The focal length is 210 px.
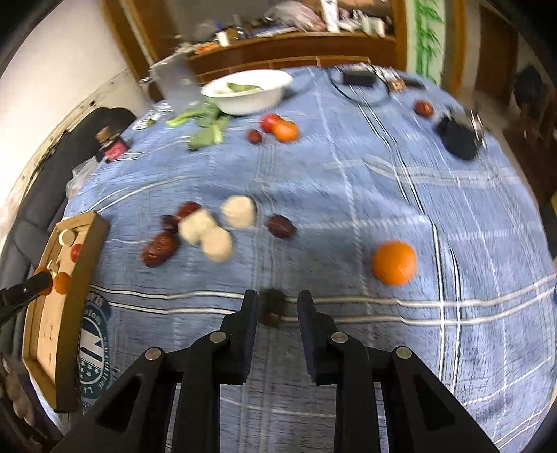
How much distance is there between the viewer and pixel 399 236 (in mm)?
156

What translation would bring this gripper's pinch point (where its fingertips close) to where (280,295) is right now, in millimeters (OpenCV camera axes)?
(2, 5, 28)

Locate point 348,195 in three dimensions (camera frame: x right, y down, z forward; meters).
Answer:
(0.060, -0.037, 0.165)

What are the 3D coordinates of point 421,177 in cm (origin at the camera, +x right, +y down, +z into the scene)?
(16.1, -6.9, 18.8)

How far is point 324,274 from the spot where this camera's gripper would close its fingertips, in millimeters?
49

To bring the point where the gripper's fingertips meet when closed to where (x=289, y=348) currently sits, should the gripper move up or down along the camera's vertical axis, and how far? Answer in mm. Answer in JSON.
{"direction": "down", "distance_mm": 40}

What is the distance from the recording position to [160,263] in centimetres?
19.3

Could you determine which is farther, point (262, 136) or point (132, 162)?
point (132, 162)

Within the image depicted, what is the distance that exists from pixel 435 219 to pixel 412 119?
0.643 ft

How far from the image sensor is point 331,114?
0.28 meters

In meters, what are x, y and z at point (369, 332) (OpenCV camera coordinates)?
(0.064, 0.063, 0.126)

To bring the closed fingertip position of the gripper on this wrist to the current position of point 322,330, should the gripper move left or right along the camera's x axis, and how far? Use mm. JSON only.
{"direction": "right", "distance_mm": 18}

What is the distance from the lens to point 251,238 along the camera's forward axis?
19.1 cm

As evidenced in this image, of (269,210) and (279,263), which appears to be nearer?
(279,263)

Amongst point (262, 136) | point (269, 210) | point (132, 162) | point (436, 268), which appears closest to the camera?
point (436, 268)

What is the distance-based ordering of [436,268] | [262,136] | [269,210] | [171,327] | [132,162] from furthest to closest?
[132,162] > [262,136] > [269,210] > [171,327] > [436,268]

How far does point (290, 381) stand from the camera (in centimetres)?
12.5

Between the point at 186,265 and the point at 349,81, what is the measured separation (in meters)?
0.43

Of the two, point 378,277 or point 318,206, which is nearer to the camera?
point 378,277

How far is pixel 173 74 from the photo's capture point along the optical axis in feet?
0.92

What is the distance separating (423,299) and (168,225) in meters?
0.25

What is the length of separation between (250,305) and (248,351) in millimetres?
27

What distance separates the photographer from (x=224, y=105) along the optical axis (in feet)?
0.94

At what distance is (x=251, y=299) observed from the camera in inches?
4.11

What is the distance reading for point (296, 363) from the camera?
131 millimetres

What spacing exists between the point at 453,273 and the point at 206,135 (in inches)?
14.32

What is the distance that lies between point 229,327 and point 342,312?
90 millimetres
